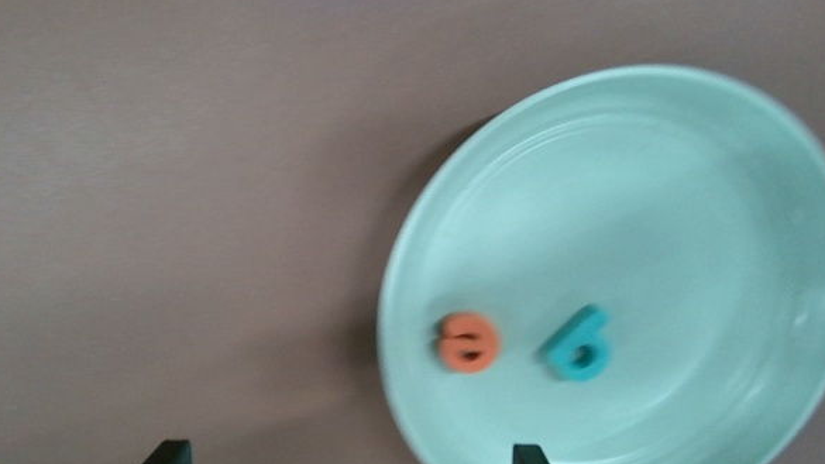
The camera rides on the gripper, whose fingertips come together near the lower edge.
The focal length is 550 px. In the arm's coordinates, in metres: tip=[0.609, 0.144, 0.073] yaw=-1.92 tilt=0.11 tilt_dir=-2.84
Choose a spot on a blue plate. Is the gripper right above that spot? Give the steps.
Blue plate: at (653, 195)
Spot straight below the gripper: (354, 359)
Offset right in the image ~ 0.126 m
Offset up in the image ~ 0.071 m
Image right, in the arm's axes = (cos(yaw), sin(yaw)) = (cos(-1.92), sin(-1.92)) = (-0.342, -0.940)
Image up, in the arm's axes = (-sin(yaw), cos(yaw)) = (0.940, -0.342)
Move = offset right * image right + offset up * image up = 0.126 * (-0.342, -0.940) + 0.071 * (0.940, -0.342) = (0.024, -0.143) m
New position = tip + move = (0.609, 0.144) + (0.024, -0.143) = (0.633, 0.001) m
Distance to move = sqrt(0.024**2 + (-0.143)**2) = 0.145 m
Lined up (within 0.02 m)? 0.145 >= 0.02, so no
